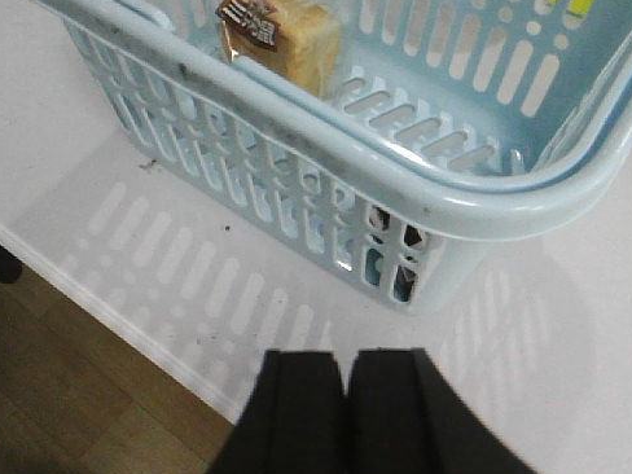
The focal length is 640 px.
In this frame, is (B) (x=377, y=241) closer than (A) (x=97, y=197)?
Yes

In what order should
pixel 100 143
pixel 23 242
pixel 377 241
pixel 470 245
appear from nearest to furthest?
1. pixel 470 245
2. pixel 377 241
3. pixel 23 242
4. pixel 100 143

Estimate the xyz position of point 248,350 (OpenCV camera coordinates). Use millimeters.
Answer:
(-41, 68, 384)

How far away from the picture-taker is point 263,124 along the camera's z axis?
9.52 inches

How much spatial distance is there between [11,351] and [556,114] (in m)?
1.114

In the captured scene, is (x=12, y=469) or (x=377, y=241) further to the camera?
(x=12, y=469)

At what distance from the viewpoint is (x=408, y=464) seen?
0.083 metres

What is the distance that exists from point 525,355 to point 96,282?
267 millimetres

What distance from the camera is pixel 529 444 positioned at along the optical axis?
361mm

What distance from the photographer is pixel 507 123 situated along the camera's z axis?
1.472ft

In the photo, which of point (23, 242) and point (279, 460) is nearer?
point (279, 460)

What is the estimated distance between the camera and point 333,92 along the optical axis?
47.4cm

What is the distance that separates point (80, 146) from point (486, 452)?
1.395 feet

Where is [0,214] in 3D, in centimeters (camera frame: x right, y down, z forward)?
(-20.5, -1.5, 42.5)

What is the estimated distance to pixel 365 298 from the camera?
0.400 metres

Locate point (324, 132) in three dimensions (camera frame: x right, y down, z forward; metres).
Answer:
(0.003, -0.038, 0.230)

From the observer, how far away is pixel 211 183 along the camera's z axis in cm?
40.6

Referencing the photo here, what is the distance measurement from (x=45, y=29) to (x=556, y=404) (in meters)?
0.456

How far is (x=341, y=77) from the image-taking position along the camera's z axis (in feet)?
1.577

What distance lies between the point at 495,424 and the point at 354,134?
217 millimetres

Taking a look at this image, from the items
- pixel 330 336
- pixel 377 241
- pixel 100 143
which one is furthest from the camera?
pixel 100 143

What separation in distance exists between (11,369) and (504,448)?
1271 mm

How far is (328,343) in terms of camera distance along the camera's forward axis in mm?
387
